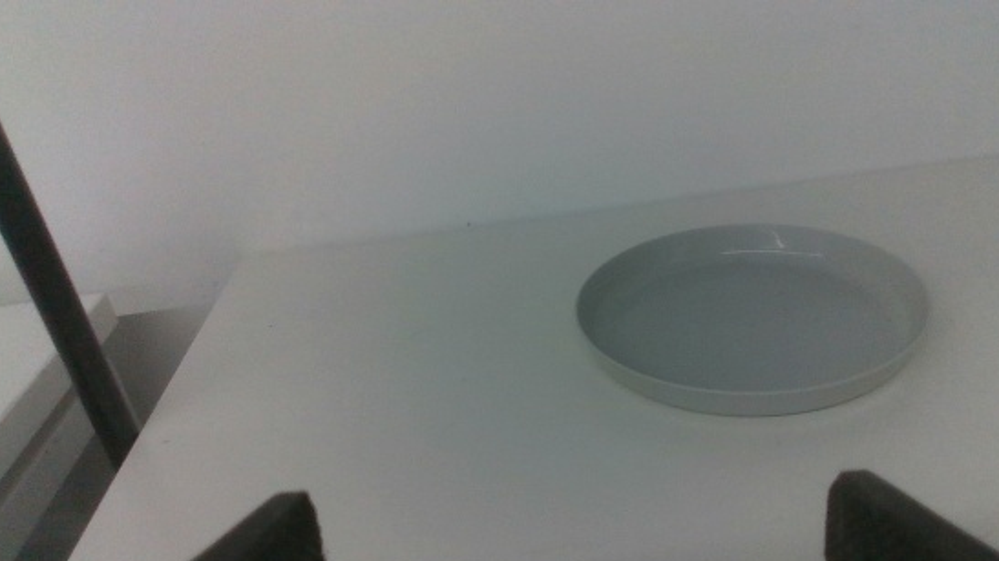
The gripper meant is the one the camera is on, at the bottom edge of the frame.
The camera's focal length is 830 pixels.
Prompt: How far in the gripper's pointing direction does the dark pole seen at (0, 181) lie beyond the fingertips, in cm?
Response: ~27.3 centimetres

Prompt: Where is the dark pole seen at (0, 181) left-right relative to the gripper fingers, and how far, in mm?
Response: 253 millimetres to the left

